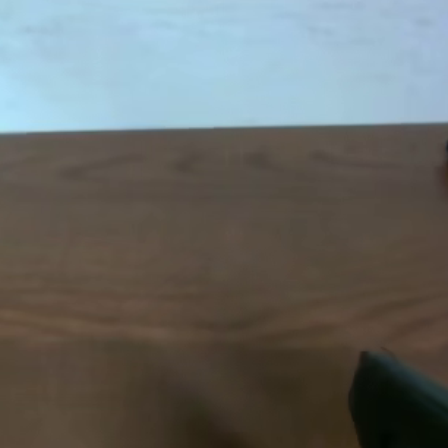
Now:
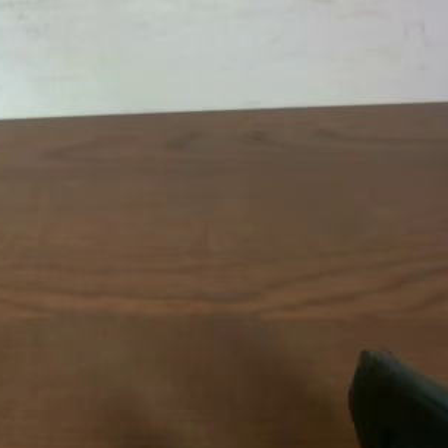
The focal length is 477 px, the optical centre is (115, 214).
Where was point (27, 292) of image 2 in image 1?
[51, 315]
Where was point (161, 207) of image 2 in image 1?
[168, 232]
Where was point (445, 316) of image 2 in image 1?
[409, 347]
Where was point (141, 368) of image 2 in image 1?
[150, 389]
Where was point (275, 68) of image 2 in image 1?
[277, 90]
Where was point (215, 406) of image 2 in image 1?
[212, 424]
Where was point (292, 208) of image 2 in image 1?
[285, 236]
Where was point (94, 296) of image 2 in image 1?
[110, 321]
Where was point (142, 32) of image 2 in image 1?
[152, 57]
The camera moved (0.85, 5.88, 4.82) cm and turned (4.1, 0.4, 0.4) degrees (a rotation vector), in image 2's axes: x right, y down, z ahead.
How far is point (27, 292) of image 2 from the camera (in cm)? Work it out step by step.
Match in image 1: (51, 315)
Lens distortion: small
Corrected for the turn = (51, 315) rotated by (-4.1, -0.4, -0.4) degrees = (47, 352)
Parallax in y = 352 - 292 = 60 px
Pixels from centre = 352 - 214 = 138 px
Depth = (focal length * move down - pixels from centre * move ahead) / parallax = (477 * 5.88 - 138 * 4.82) / 60 = (2804.76 - 665.16) / 60 = 2139.6 / 60 = 35.7 cm
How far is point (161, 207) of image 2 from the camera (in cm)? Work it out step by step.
Match in image 1: (168, 232)
Lens distortion: small
Corrected for the turn = (168, 232) rotated by (-4.1, -0.4, -0.4) degrees = (165, 266)
Parallax in y = 266 - 207 = 59 px
Pixels from centre = 266 - 214 = 52 px
Depth = (focal length * move down - pixels from centre * move ahead) / parallax = (477 * 5.88 - 52 * 4.82) / 59 = (2804.76 - 250.64) / 59 = 2554.12 / 59 = 43.3 cm
